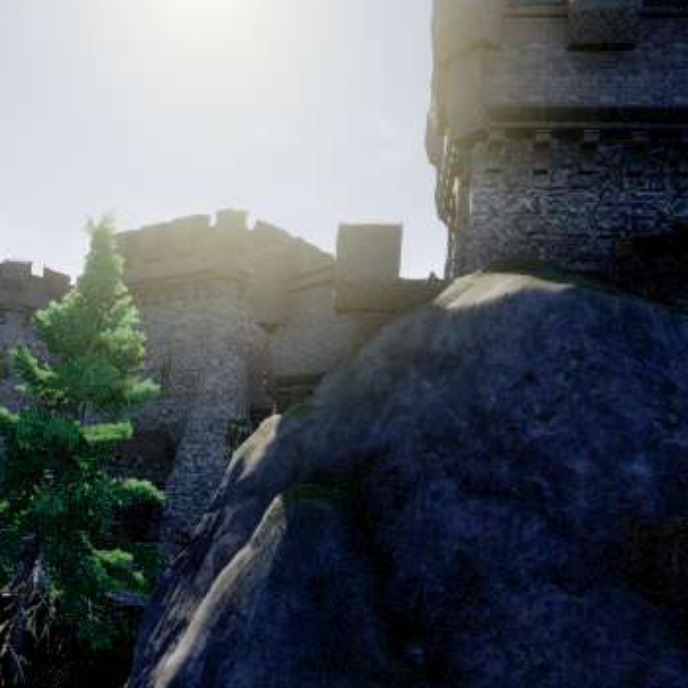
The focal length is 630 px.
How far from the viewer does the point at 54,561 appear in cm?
1281

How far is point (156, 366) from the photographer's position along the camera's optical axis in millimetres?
31969

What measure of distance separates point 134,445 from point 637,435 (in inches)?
1045

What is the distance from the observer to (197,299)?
31033 millimetres

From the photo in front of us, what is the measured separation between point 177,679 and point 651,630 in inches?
254

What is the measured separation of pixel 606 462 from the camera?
895 centimetres

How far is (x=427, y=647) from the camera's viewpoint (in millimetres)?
8278

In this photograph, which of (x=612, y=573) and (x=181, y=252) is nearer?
(x=612, y=573)

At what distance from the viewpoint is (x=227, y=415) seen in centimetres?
2868

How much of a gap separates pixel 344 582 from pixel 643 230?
33.1 feet

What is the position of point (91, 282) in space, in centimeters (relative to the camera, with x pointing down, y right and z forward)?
(-137, -581, 1446)

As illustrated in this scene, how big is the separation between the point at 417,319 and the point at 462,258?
3103mm

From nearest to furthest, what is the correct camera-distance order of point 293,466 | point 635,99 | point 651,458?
1. point 651,458
2. point 293,466
3. point 635,99

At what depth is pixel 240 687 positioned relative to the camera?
7846 mm

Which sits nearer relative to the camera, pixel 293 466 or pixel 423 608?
pixel 423 608

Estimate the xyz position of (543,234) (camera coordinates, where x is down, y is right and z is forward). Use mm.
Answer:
(-2332, 4355, 14056)

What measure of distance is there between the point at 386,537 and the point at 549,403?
3.20 m

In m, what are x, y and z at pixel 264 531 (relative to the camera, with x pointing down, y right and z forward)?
(2.94, -1.24, 9.55)

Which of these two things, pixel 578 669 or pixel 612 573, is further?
pixel 612 573

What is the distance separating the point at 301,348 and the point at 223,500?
14.2 feet

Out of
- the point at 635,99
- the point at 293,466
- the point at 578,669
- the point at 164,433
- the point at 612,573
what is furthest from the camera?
the point at 164,433

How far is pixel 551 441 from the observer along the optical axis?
9237 millimetres

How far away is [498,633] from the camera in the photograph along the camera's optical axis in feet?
26.3
